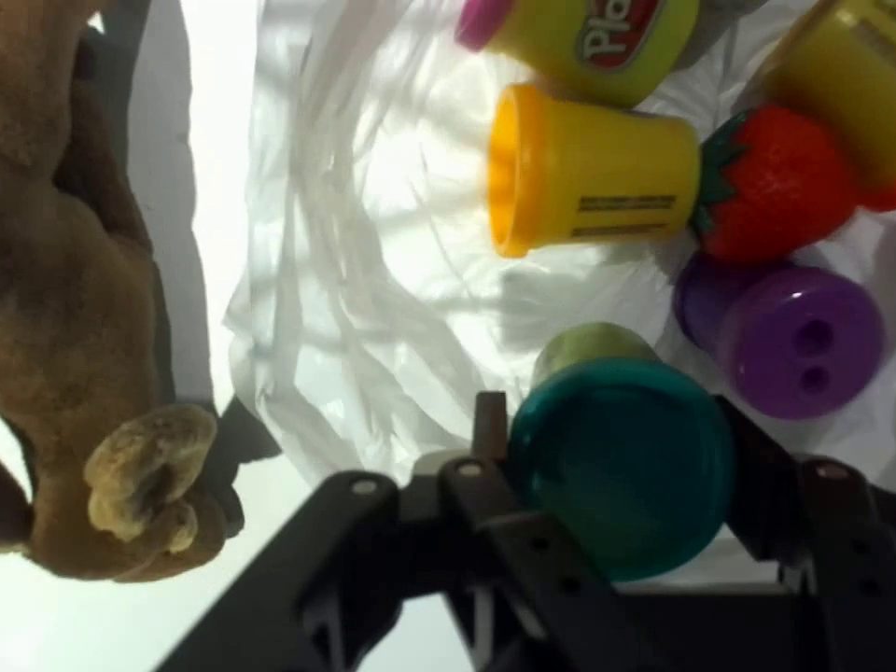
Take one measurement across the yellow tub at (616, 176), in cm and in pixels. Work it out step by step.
True span ≈ 6.7 cm
Opposite edges: (487, 171), (700, 171)
Span in pixels = 700 − 487 = 213 px
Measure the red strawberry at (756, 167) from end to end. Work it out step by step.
True span ≈ 4.3 cm
Opposite edges: (734, 117), (794, 250)
Span in pixels = √((794 − 734)² + (250 − 117)²) = 146 px
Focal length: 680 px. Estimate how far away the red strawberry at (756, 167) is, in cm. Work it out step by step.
Depth = focal length × true span / span in pixels = 680 × 4.3 / 146 = 20.0 cm
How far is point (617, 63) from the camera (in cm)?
18.7
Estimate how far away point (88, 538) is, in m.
0.217
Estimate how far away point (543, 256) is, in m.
0.244
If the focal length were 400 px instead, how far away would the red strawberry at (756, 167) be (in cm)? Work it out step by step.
Depth = focal length × true span / span in pixels = 400 × 4.3 / 146 = 11.8 cm
